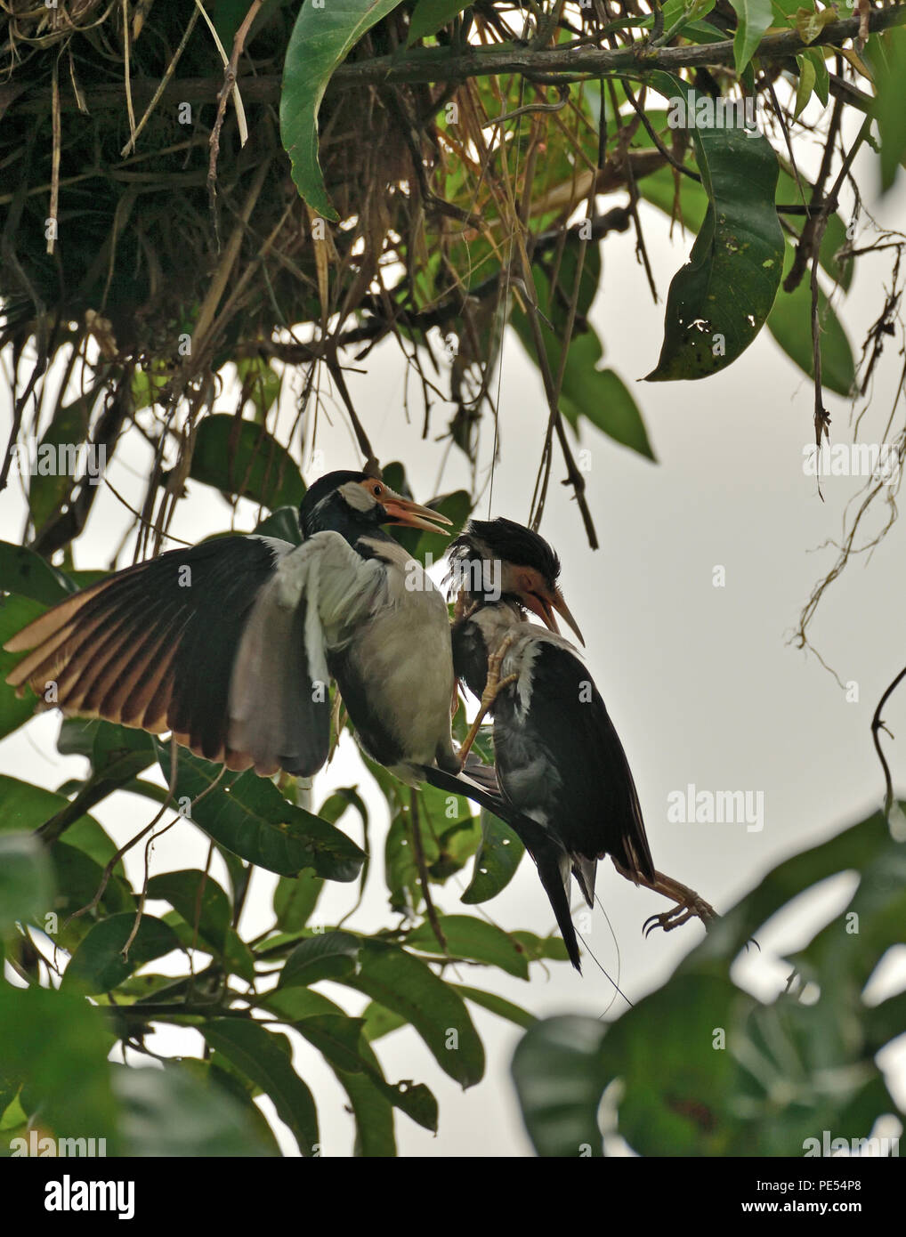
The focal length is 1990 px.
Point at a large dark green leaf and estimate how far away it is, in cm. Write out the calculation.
Location: (724, 250)
Endpoints: (709, 374), (737, 129)
Size in pixels = √((737 − 709)² + (374 − 129)²) = 247 px
True size ≈ 9.3 cm
Depth = focal length × true size / size in pixels = 1990 × 9.3 / 247 = 74.9 cm
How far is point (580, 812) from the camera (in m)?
0.731
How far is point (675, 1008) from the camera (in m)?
0.558
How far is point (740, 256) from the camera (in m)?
0.753
